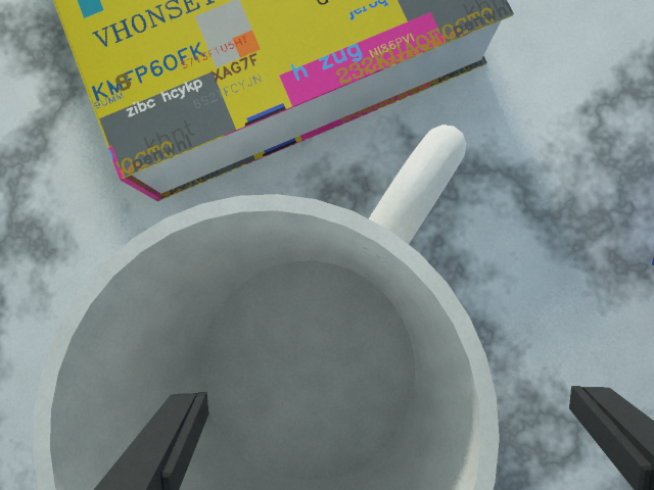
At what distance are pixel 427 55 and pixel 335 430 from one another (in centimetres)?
12.8

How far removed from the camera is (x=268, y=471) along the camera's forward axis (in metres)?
0.180

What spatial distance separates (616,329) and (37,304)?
0.206 meters

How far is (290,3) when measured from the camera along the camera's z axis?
16.9 cm

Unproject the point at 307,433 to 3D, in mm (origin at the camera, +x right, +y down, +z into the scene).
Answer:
(-7, 64, 181)

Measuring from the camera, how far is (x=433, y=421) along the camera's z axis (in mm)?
134

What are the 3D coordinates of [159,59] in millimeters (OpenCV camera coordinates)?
(-53, -58, 168)

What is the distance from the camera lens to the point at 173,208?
19.7 centimetres

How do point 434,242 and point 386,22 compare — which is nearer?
point 386,22

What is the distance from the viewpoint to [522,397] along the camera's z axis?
0.183 meters

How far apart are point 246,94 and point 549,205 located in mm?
112

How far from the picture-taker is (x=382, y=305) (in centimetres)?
18.5

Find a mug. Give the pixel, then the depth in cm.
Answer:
(279,348), 18.5 cm

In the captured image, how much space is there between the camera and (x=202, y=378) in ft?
0.605

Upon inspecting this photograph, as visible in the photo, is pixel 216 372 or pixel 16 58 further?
pixel 16 58

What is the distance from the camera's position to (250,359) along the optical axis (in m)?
0.185

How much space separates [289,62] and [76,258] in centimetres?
10.6
